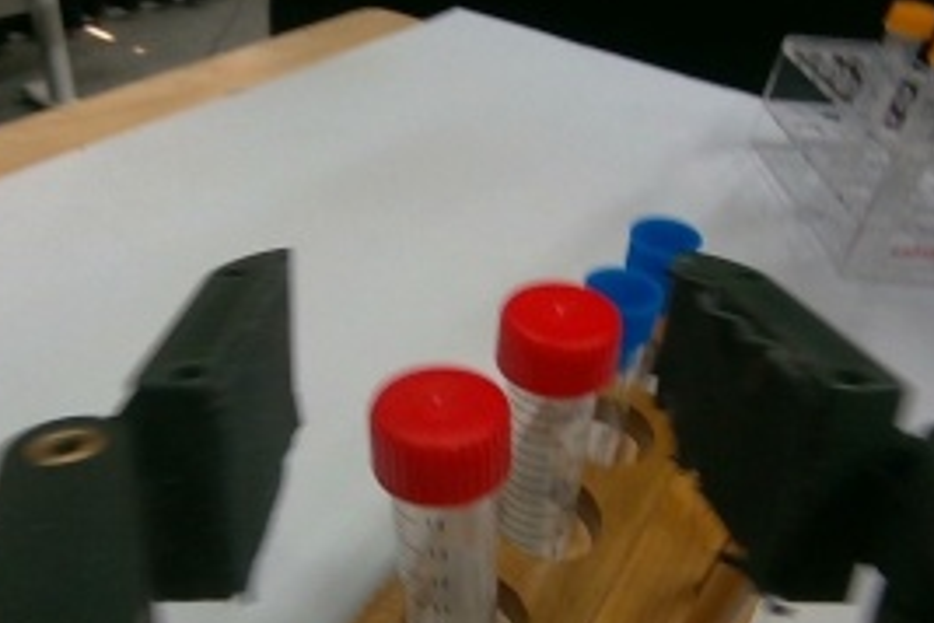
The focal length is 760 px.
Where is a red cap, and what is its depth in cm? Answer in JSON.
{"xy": [442, 414], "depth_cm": 10.8}
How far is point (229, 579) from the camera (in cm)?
8.0
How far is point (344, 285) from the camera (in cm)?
35.4
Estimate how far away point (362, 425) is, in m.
0.285
